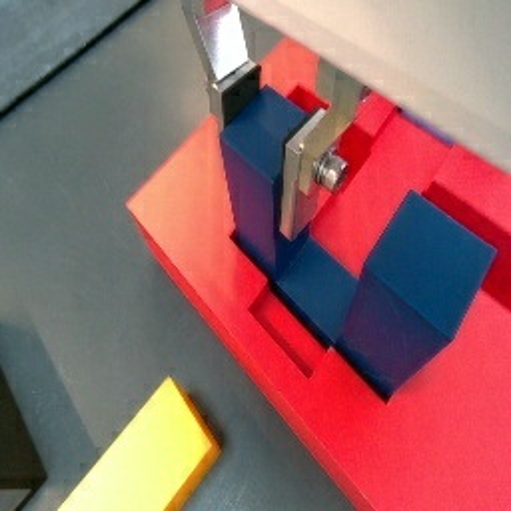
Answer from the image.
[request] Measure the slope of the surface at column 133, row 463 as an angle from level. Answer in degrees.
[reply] Approx. 1°.
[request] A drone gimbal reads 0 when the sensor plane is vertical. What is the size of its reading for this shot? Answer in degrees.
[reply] Approx. 61°.
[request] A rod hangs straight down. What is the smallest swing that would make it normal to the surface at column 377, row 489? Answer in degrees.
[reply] Approx. 0°.
